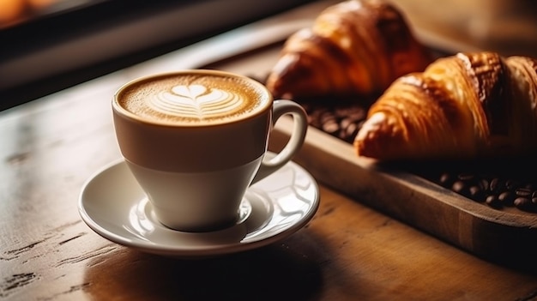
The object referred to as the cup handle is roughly 5.8 centimeters long.
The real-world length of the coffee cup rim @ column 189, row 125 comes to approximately 9.4 centimeters.
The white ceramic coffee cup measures 9.4 centimeters across.
